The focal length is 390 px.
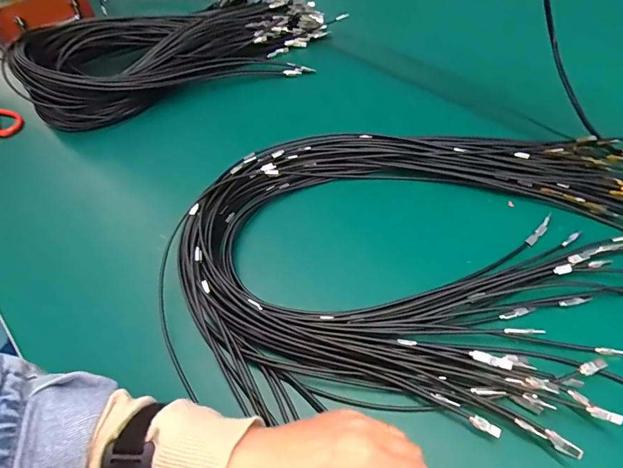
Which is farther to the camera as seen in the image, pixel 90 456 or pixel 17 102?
pixel 17 102

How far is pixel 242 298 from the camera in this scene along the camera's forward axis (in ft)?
1.28

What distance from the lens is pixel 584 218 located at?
0.43 metres

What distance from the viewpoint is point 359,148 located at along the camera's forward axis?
1.668 feet

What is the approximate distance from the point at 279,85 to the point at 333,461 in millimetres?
621

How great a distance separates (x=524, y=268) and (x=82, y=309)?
1.48 meters

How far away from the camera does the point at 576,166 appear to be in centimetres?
46.7

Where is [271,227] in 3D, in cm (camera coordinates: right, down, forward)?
(-4.8, -0.8, 47.7)

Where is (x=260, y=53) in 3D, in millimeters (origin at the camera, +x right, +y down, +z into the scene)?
(-90, -324, 706)

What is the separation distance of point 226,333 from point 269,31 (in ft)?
1.84

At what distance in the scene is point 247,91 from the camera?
26.80 inches

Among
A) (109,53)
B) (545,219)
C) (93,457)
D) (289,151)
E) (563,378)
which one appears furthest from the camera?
(109,53)

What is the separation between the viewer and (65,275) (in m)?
1.31

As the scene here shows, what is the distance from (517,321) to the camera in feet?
1.22

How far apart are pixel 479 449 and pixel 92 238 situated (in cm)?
117.9

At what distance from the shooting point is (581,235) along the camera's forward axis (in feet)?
1.38

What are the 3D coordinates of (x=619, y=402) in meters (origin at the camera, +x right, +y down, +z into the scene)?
(0.261, 0.142, 0.325)

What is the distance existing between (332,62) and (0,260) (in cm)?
117.5

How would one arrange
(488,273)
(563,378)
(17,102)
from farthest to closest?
(17,102) → (488,273) → (563,378)

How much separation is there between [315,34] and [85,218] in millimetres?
791

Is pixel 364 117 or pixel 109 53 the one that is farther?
pixel 364 117

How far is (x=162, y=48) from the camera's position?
65.3 cm

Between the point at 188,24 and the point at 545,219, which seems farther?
the point at 188,24
